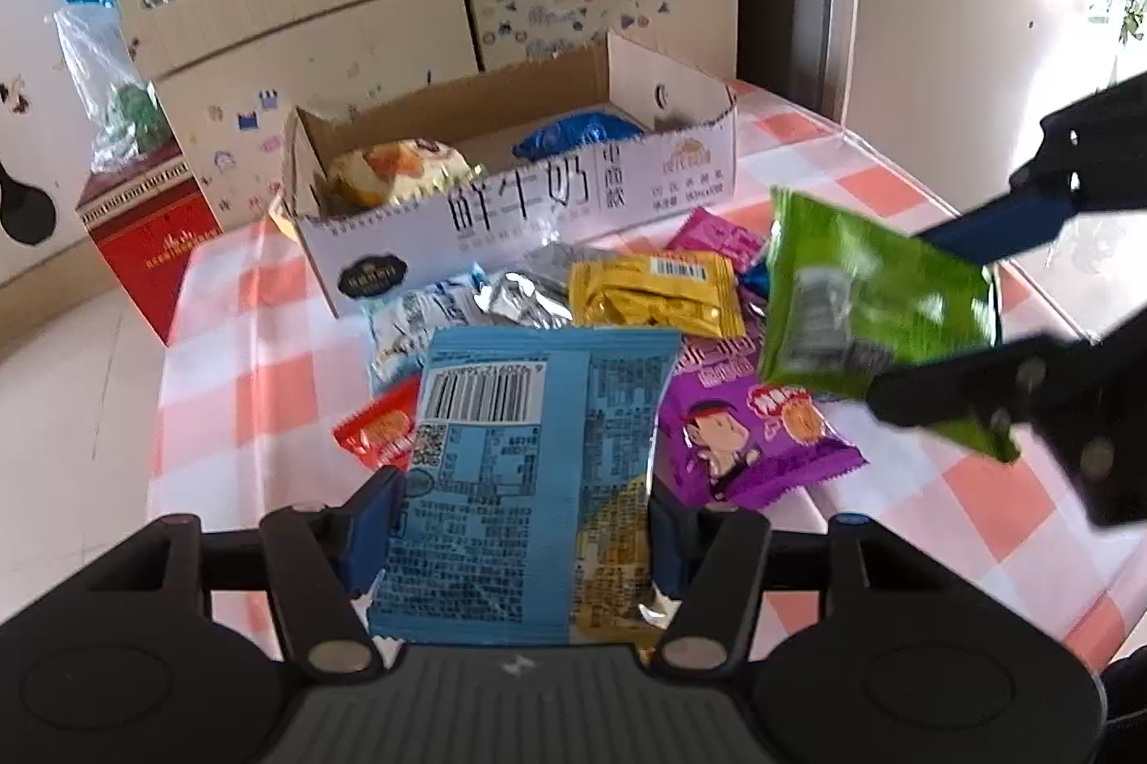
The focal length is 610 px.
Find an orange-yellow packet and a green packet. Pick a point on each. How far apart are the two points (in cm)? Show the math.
Orange-yellow packet: at (674, 288), depth: about 27.3 cm
Green packet: at (867, 300), depth: about 13.2 cm
Offset in the image plane: about 2.0 cm
Depth offset = 27.3 - 13.2 = 14.1 cm
Total distance = sqrt(offset in the image plane^2 + depth offset^2) = sqrt(2.0^2 + 14.1^2) = 14.2 cm
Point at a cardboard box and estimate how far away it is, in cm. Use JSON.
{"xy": [607, 186], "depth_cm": 35.1}
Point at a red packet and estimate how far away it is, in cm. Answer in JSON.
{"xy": [378, 434], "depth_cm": 27.2}
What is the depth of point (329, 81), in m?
0.438
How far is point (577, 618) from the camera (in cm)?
11.5
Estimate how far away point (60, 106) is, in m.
0.716
